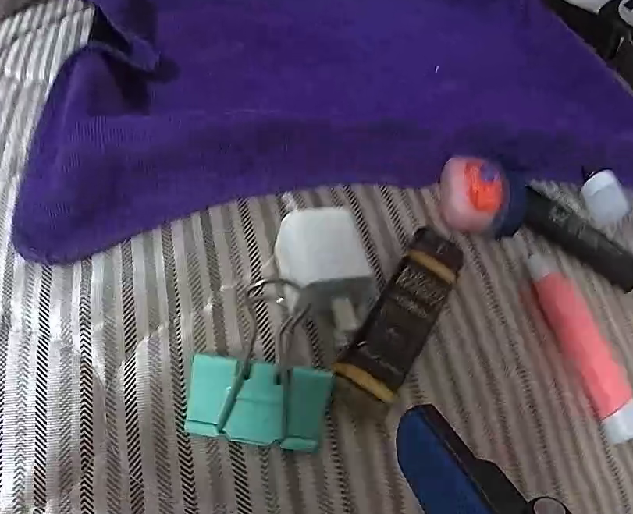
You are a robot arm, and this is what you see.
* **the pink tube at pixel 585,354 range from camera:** 0.171 meters
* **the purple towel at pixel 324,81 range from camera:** 0.244 meters
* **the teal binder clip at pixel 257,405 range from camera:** 0.136 meters
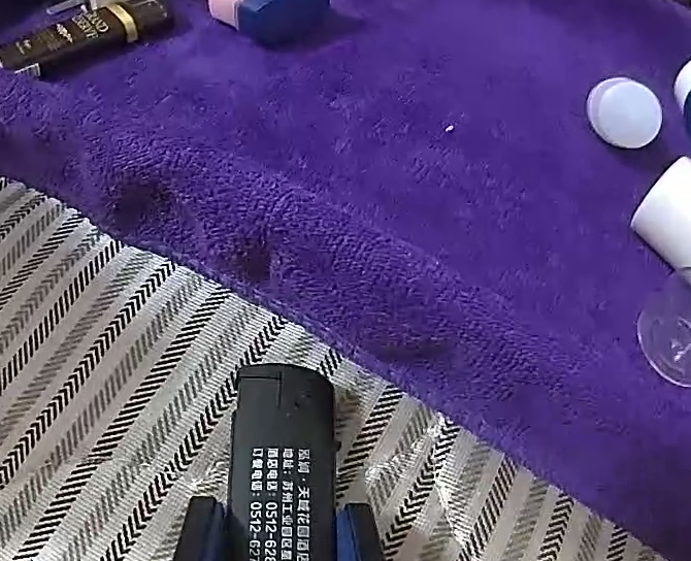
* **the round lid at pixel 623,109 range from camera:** 0.190 meters
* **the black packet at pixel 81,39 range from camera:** 0.191 meters
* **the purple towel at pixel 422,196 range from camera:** 0.174 meters
